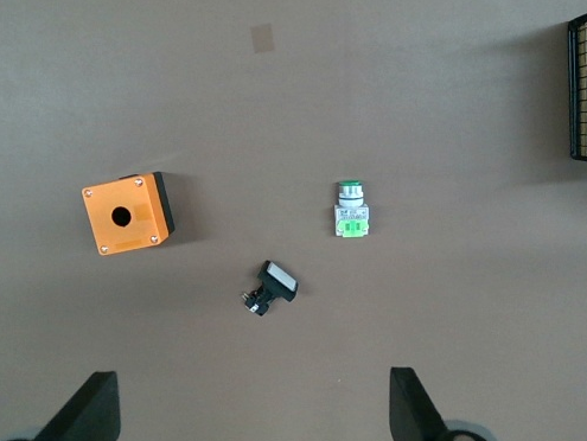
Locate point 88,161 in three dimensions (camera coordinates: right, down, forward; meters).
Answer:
(-0.246, -0.070, 0.543)

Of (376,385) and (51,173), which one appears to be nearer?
(51,173)

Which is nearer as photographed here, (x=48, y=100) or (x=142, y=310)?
(x=48, y=100)

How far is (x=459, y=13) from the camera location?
0.507 m

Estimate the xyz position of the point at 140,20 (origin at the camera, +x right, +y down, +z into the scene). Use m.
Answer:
(-0.174, -0.227, 0.510)

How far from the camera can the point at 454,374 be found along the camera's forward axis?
59.8 cm

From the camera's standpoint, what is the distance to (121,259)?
569mm

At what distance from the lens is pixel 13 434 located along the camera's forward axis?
2.039 feet

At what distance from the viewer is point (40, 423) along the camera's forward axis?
0.618 metres

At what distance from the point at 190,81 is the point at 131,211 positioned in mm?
164

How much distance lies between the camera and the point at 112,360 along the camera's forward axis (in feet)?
1.961

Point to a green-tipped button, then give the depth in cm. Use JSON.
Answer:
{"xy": [351, 211], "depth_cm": 52.7}

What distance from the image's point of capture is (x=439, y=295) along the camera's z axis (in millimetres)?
575

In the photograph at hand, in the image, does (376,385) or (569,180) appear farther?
(376,385)

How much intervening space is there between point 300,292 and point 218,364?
145 millimetres

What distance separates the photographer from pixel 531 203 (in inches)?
21.69

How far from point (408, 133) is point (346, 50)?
0.119m

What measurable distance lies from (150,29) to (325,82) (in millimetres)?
209
